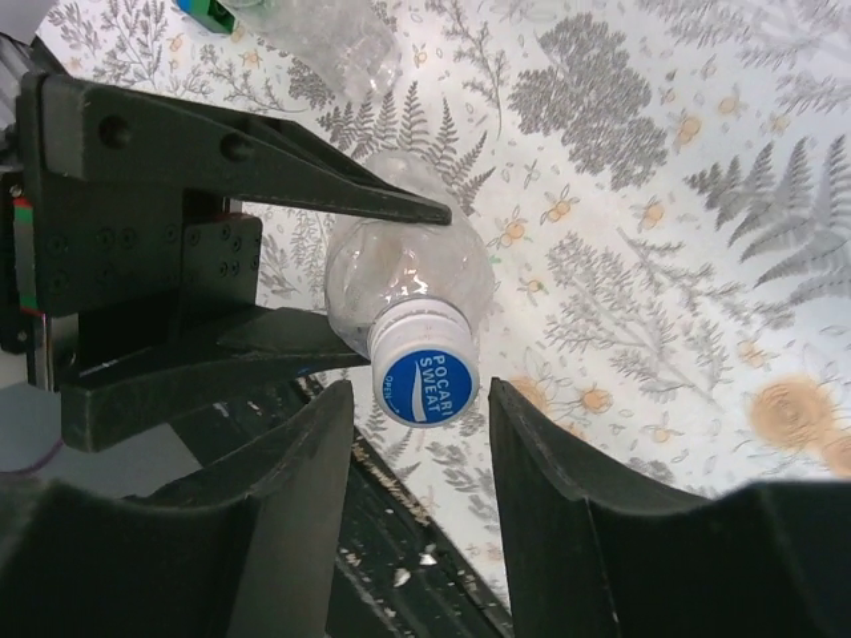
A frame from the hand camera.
Before I do anything, I need to know how wide the cap is.
A. 0.027 metres B. 0.003 metres C. 0.006 metres D. 0.013 metres
A. 0.027 metres
Q: distance between the cap near (x=420, y=339) and the bottle near (x=408, y=286)?
A. 0.032 metres B. 0.015 metres C. 0.065 metres
A. 0.032 metres
Now determine: the cap or the bottle near (x=408, y=286), which is farther from the camera?
A. the bottle B. the cap
A. the bottle
